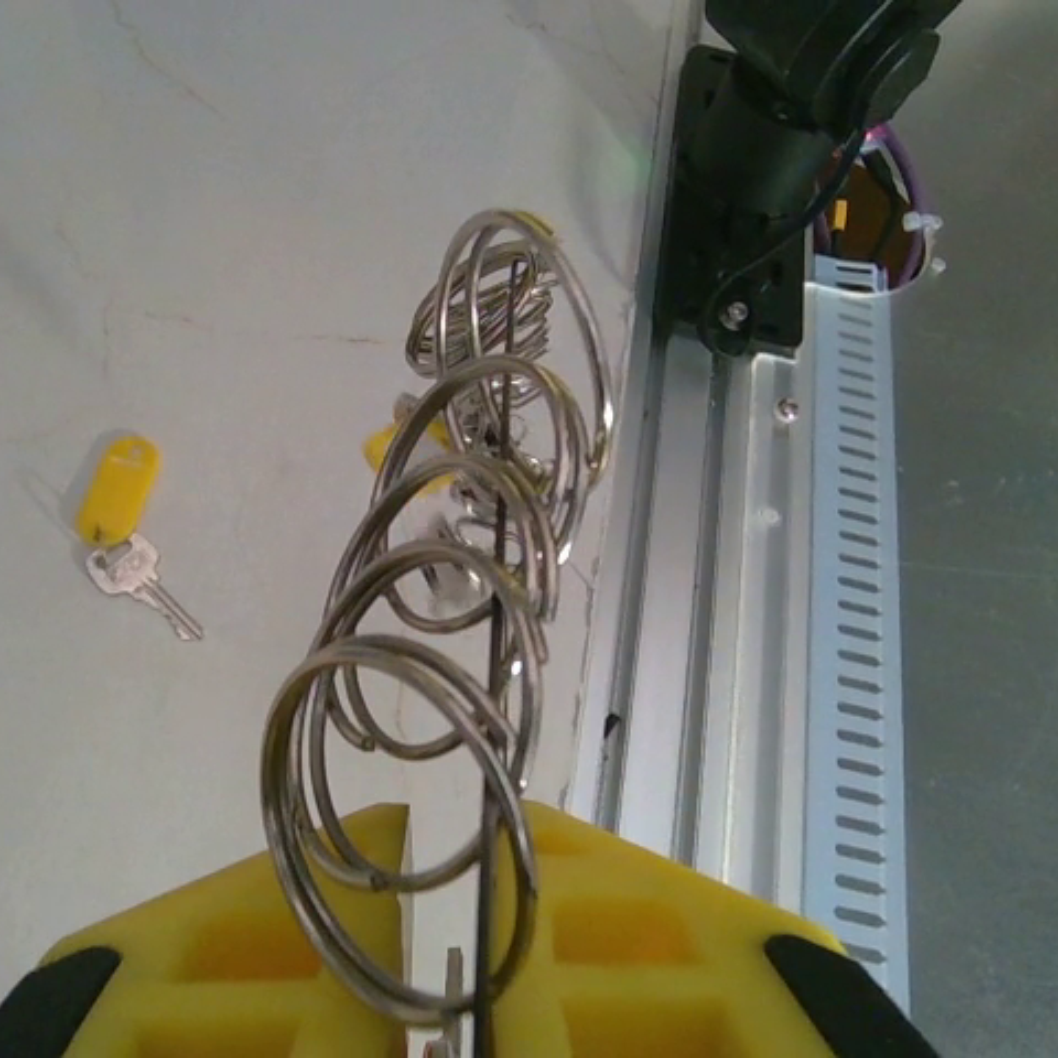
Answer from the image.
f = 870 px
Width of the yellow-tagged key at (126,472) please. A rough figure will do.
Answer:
Roughly 22mm.
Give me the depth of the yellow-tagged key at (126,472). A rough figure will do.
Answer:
It's roughly 340mm from the lens.
